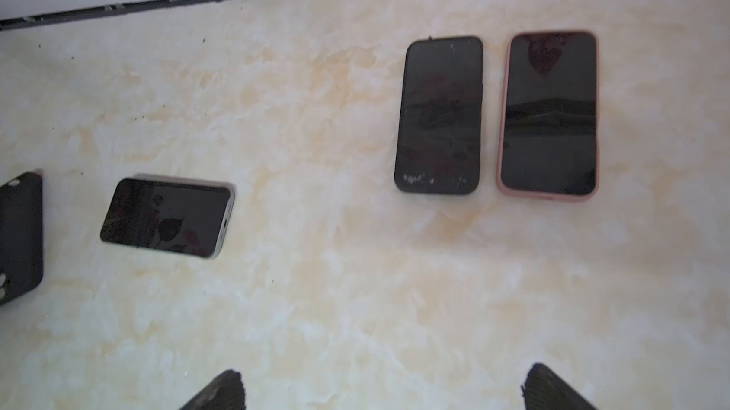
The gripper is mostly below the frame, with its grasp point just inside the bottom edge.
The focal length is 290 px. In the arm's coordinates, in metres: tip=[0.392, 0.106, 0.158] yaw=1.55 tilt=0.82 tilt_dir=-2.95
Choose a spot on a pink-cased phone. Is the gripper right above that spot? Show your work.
Pink-cased phone: pixel (505, 189)
Spot straight below the gripper: (418, 347)
Gap right in the image ≈ 0.078 m
Gap up in the image ≈ 0.115 m
Image right, in the arm's axes = (cos(yaw), sin(yaw)) = (cos(1.55), sin(1.55)) = (0.021, 1.000)
Image up, in the arm's axes = (-sin(yaw), cos(yaw)) = (-1.000, 0.021)
Move = gap right × image right + gap up × image up = 0.078 × (0.021, 1.000) + 0.115 × (-1.000, 0.021) = (-0.113, 0.080) m
New position = tip + move = (0.392, 0.106) + (-0.113, 0.080) = (0.279, 0.186) m
Length of the move = √((-0.113)² + 0.080²) = 0.138 m
Lined up (within 0.02 m)? 0.138 ≥ 0.02, so no
